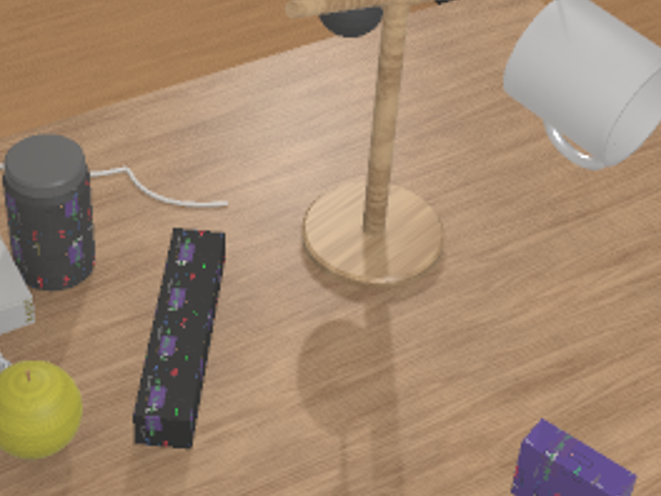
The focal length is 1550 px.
Q: Estimate how far from the lens the mug located at (592,81) is.
(a) 109.8 cm (b) 72.5 cm (c) 166.2 cm
A: (a)
Q: Please tell me whether the spot at pixel (431,251) or the box located at (572,484) is farther from the camera.
(a) the spot at pixel (431,251) (b) the box located at (572,484)
A: (a)
Q: If you measured straight from the box located at (572,484) to the mug located at (592,81) with a ruler, what would you get?
(a) 5.8 cm (b) 9.9 cm (c) 28.7 cm (d) 16.9 cm
A: (c)
Q: Find the depth of the spot at pixel (564,129).
(a) 70.7 cm (b) 113.0 cm
A: (b)
